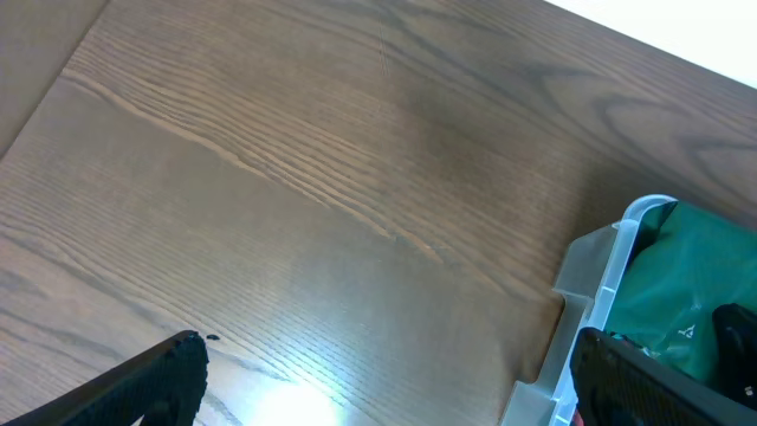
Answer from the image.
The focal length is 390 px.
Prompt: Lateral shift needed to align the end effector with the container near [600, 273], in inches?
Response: 6.9 in to the right

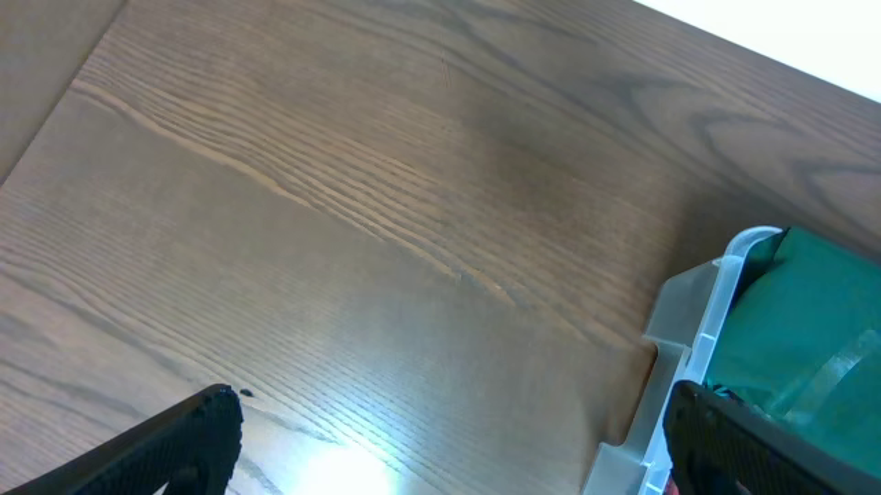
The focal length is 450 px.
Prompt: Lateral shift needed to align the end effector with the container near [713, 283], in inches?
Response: 7.2 in to the right

